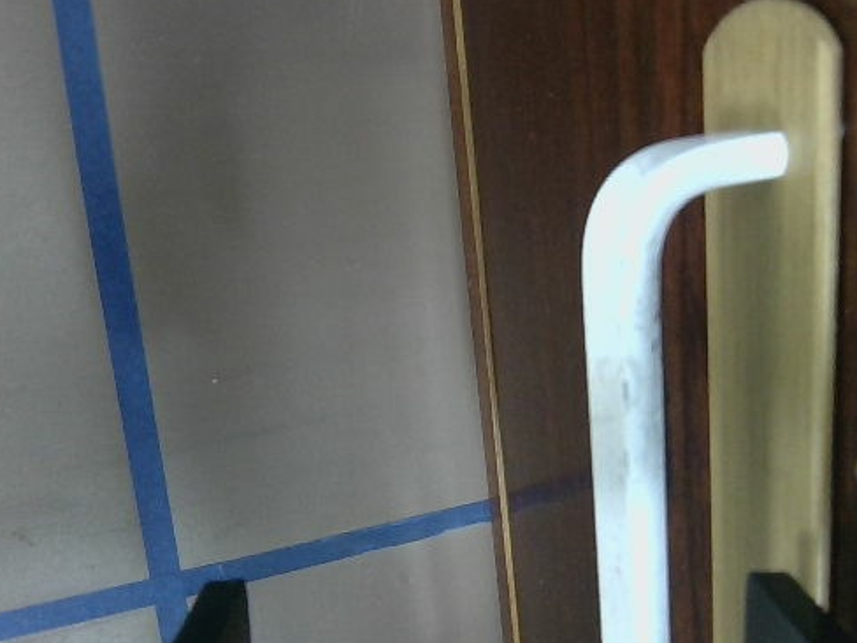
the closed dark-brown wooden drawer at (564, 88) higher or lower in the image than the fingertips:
Higher.
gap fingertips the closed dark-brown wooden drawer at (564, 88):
12 centimeters.
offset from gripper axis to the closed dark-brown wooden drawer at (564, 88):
Right: 2 centimeters / up: 11 centimeters.
